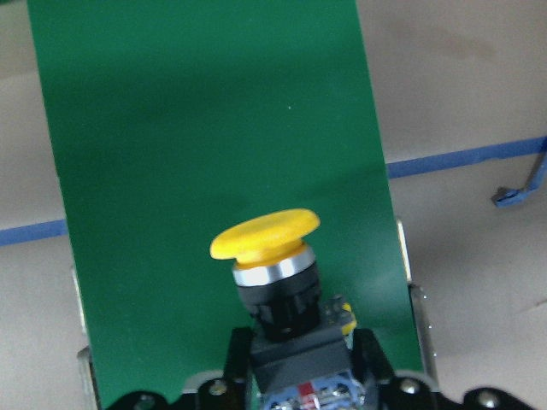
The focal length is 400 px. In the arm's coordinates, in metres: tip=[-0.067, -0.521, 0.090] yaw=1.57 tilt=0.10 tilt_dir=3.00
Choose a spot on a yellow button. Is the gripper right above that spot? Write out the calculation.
Yellow button: at (267, 239)
Spot straight below the gripper: (306, 348)
Error right in the image ~ -0.015 m
Error up in the image ~ 0.046 m
Image right, in the arm's axes = (cos(yaw), sin(yaw)) = (cos(1.57), sin(1.57)) = (0.001, 1.000)
Image up, in the arm's axes = (-sin(yaw), cos(yaw)) = (-1.000, 0.001)
Move = error right * image right + error up * image up = -0.015 * (0.001, 1.000) + 0.046 * (-1.000, 0.001) = (-0.046, -0.015) m
Target = tip + move = (-0.067, -0.521) + (-0.046, -0.015) = (-0.113, -0.536) m
Distance to move = sqrt((-0.046)**2 + (-0.015)**2) = 0.048 m
Lined up (within 0.02 m)? 0.048 >= 0.02, so no
